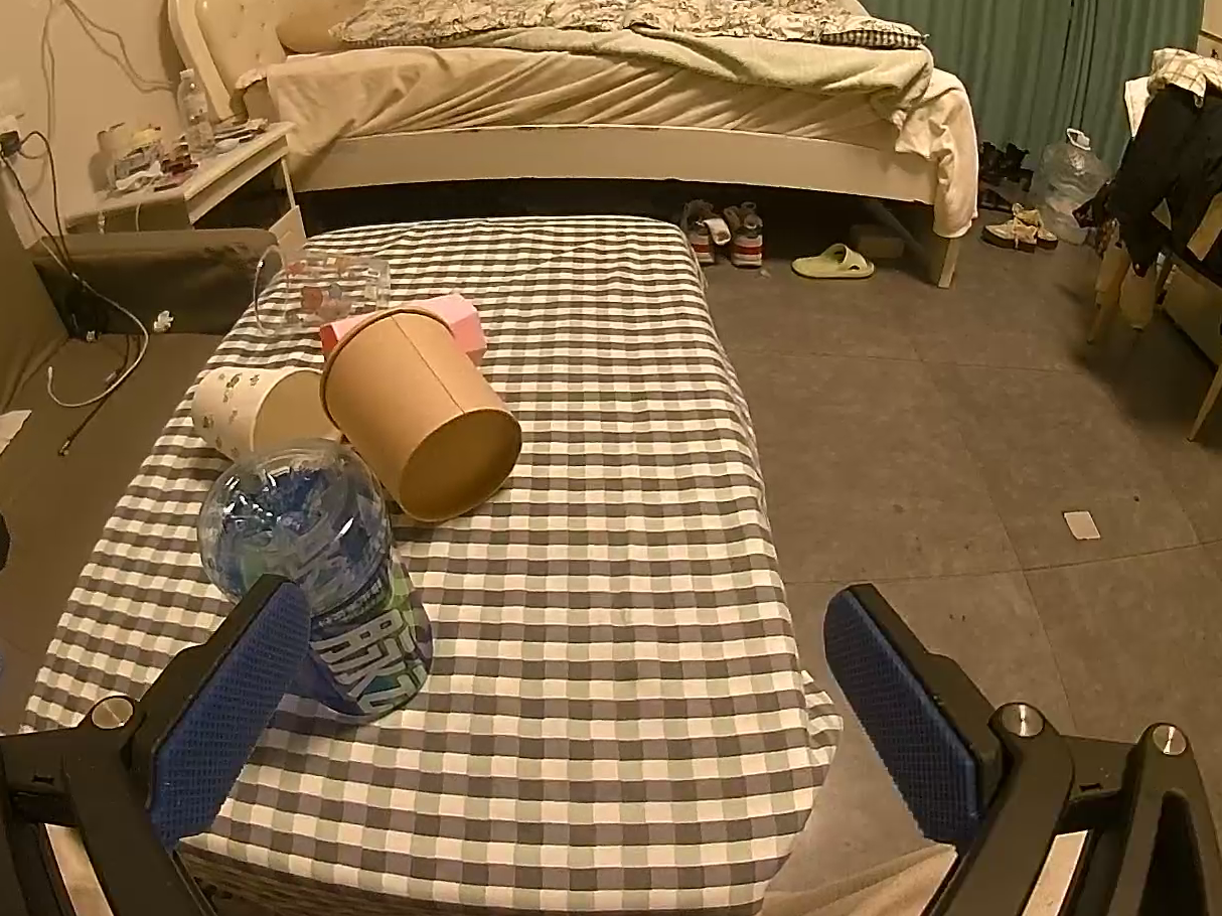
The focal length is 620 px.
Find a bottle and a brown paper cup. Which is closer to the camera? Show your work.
Bottle: at (192, 98), depth ≈ 104.3 cm
Brown paper cup: at (421, 416), depth ≈ 28.5 cm
Comparison: 28.5 < 104.3
Closer: brown paper cup
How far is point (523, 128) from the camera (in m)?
1.396
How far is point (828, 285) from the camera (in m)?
1.546
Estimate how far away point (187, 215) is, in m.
1.007
